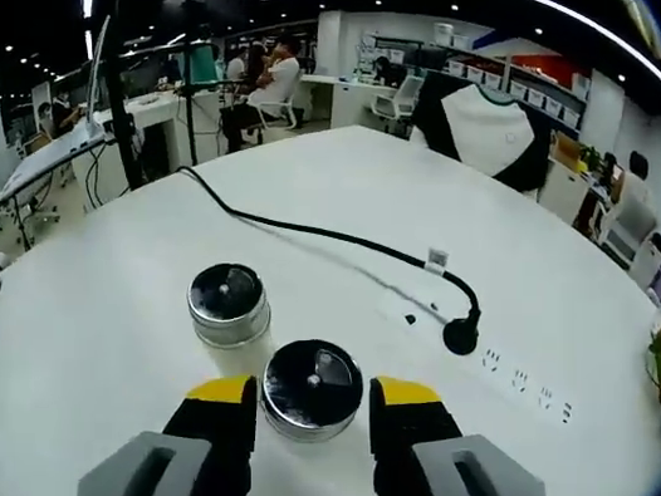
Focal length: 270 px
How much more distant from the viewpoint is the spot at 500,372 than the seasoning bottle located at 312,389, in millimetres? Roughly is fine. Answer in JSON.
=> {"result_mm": 98}
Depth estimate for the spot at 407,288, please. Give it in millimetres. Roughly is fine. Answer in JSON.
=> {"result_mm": 270}
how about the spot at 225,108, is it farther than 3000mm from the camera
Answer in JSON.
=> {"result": false}
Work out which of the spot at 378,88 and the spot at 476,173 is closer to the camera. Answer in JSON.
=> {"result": "spot at 476,173"}
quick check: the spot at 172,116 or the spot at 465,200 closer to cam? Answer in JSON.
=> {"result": "spot at 465,200"}
